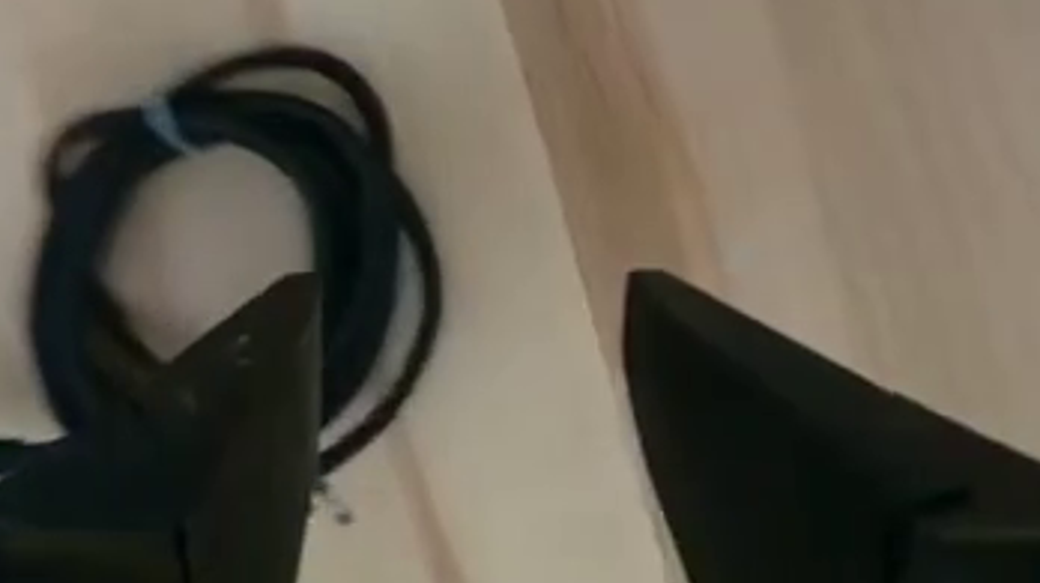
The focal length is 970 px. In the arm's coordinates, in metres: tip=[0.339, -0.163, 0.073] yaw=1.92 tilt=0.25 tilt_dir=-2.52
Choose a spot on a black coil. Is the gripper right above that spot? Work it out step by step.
Black coil: at (231, 243)
Going straight down, the gripper lands at: (466, 197)
Gap right in the image ≈ -0.047 m
Gap up in the image ≈ -0.010 m
Image right, in the arm's axes = (cos(yaw), sin(yaw)) = (cos(1.92), sin(1.92)) = (-0.342, 0.940)
Image up, in the arm's axes = (-sin(yaw), cos(yaw)) = (-0.940, -0.342)
Move = gap right · image right + gap up · image up = -0.047 · (-0.342, 0.940) + (-0.010) · (-0.940, -0.342) = (0.025, -0.041) m
New position = tip + move = (0.339, -0.163) + (0.025, -0.041) = (0.364, -0.204) m
Length of the move = √(0.025² + (-0.041)²) = 0.048 m
Lined up (within 0.02 m)? 0.048 ≥ 0.02, so no
